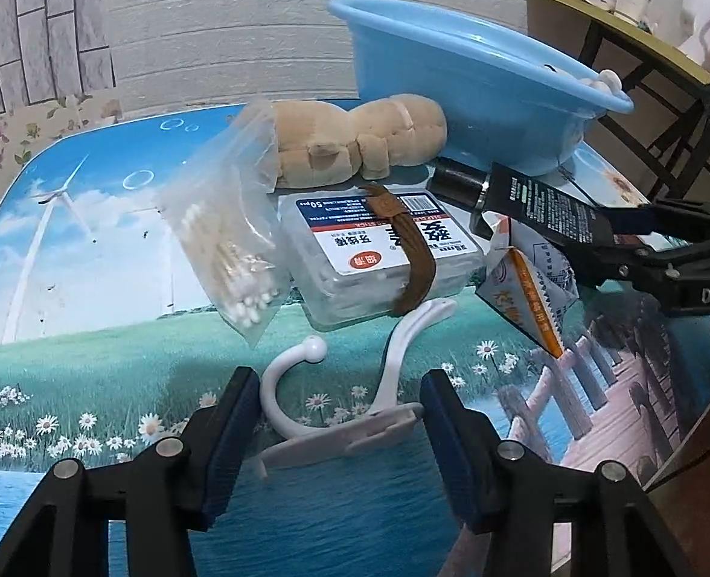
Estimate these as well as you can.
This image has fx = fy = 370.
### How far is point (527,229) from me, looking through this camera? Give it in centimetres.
~15.3 centimetres

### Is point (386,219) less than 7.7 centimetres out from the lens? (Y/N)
N

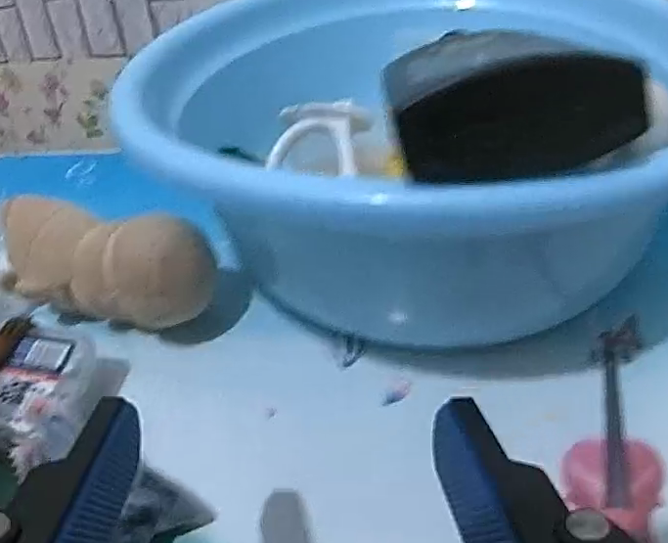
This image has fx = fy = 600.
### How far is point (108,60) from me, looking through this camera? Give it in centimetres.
~89.6 centimetres

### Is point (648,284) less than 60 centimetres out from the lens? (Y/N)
Y

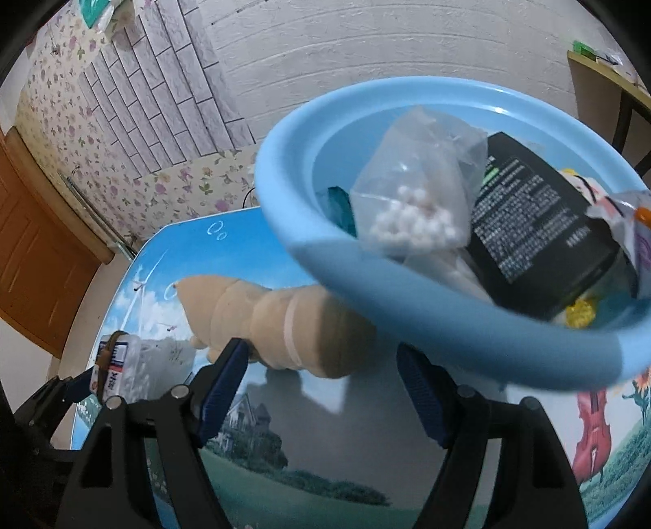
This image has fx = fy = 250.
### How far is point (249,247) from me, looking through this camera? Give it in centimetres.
~21.4 centimetres

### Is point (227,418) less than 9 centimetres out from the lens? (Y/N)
N

